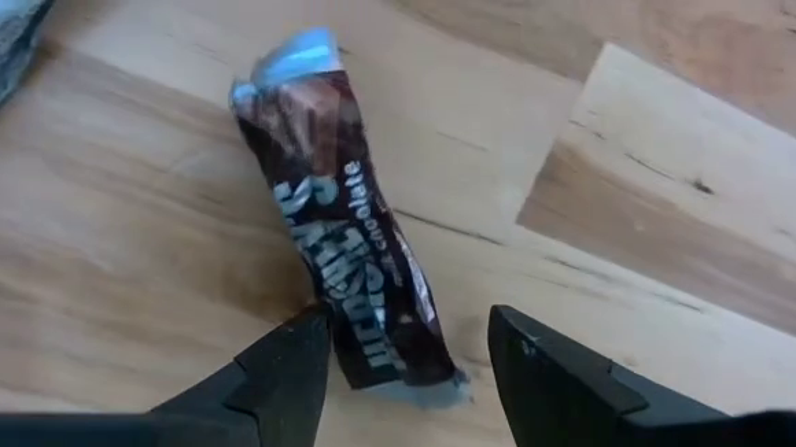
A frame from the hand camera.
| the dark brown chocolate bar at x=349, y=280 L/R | left |
